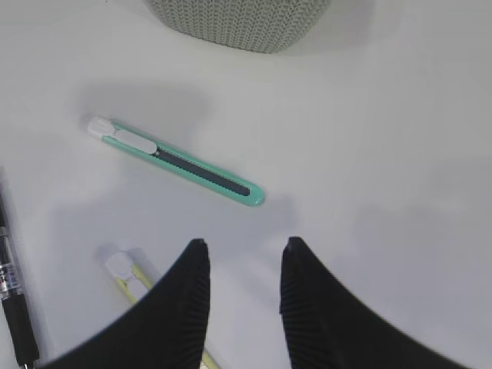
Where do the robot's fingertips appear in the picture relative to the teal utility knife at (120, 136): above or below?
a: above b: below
b: below
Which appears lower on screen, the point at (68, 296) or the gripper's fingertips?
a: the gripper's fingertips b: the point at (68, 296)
b: the point at (68, 296)
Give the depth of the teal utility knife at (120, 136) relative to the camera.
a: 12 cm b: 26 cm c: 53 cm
b: 26 cm
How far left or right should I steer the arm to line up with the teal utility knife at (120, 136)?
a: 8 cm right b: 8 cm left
b: 8 cm left
